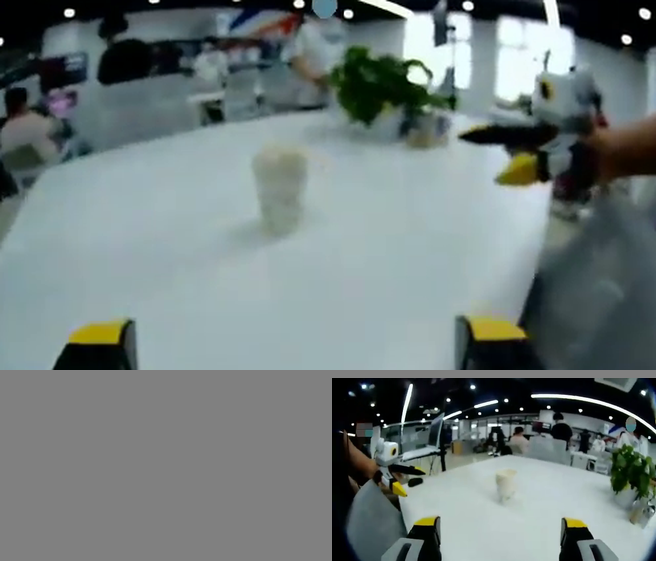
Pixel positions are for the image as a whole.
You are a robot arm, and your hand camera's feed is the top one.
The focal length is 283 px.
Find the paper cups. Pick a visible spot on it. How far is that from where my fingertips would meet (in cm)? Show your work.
Where the fingertips would meet: at (282, 311), depth: about 12.4 cm
Paper cups: at (277, 190), depth: about 35.1 cm
Forward = object depth - fingertip depth = 35.1 - 12.4 = 22.7 cm
Right of the fingertips: about -1.0 cm
Down from the fingertips: about -6.5 cm
Distance = sqrt(forward^2 + right^2 + down^2) = sqrt(22.7^2 + (-1.0)^2 + (-6.5)^2) = 23.6 cm
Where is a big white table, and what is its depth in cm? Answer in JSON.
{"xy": [233, 314], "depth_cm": 25.9}
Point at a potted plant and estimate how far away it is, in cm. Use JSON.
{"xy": [385, 89], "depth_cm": 75.2}
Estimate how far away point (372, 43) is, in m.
5.372
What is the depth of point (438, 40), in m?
1.757
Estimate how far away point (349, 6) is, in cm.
530.2
